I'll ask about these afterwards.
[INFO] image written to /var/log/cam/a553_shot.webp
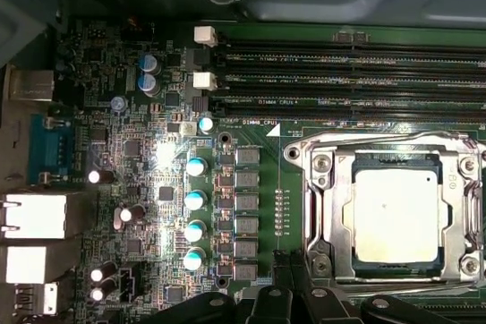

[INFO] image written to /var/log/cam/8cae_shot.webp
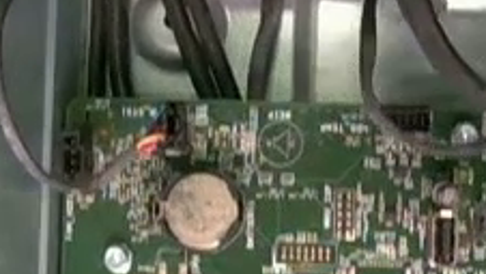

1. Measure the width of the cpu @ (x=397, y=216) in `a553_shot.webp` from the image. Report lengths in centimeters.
Looks like 3.9 cm.
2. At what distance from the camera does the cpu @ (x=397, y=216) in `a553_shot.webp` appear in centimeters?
It's 16.3 cm away.
